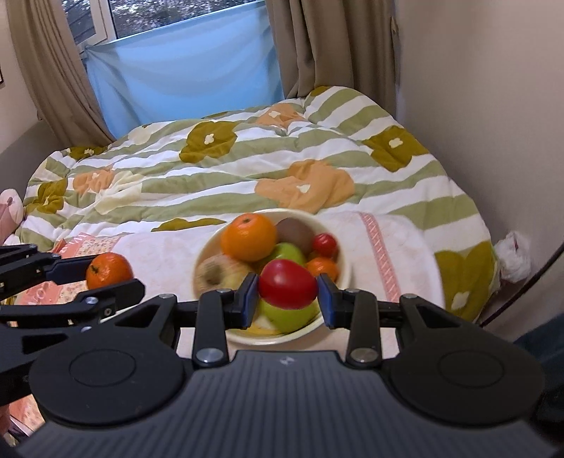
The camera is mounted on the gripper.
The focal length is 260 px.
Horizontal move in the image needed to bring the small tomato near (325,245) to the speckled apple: left.
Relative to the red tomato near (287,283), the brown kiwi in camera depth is farther.
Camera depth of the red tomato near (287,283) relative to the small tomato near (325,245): closer.
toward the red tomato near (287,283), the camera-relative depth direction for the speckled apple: closer
